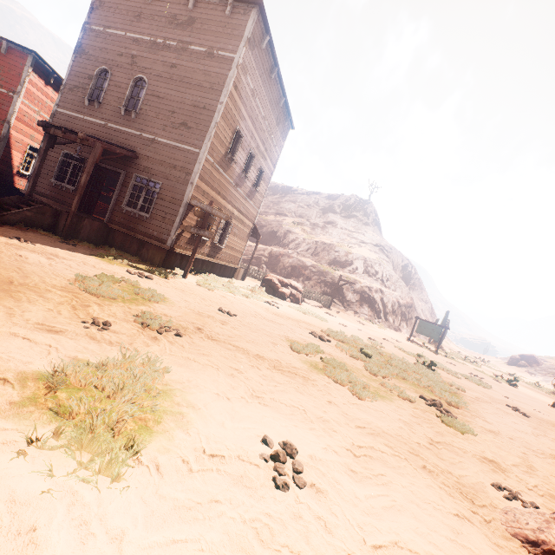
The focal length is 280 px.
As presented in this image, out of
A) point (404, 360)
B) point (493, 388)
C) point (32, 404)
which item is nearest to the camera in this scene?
point (32, 404)

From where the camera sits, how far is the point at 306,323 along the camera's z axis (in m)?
11.6

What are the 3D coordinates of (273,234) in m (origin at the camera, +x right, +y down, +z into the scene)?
(-0.53, -5.87, 37.94)

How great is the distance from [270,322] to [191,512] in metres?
7.57

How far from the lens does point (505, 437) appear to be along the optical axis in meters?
6.25

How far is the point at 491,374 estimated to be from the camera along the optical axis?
21.4 meters

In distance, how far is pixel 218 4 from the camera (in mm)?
11289

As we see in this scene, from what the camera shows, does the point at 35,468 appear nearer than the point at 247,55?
Yes

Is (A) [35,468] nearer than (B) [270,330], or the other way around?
(A) [35,468]

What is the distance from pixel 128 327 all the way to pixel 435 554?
4513 mm

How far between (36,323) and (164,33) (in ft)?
45.4

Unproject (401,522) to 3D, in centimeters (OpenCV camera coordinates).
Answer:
(109, 216, 244)

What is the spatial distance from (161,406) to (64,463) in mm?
985

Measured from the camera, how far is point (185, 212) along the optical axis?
11.3 m

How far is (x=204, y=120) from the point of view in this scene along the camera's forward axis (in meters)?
11.1

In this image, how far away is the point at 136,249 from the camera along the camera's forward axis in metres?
11.6

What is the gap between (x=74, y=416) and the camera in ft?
7.31

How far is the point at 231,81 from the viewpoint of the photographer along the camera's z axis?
36.1 ft

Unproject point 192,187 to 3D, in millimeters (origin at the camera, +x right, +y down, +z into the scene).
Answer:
(-3390, -3598, 11125)

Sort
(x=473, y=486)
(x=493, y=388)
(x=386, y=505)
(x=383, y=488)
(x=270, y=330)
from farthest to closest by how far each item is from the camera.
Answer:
(x=493, y=388) → (x=270, y=330) → (x=473, y=486) → (x=383, y=488) → (x=386, y=505)

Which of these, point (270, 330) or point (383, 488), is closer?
point (383, 488)

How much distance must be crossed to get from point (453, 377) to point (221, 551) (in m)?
13.3

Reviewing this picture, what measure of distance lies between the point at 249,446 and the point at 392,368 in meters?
7.17
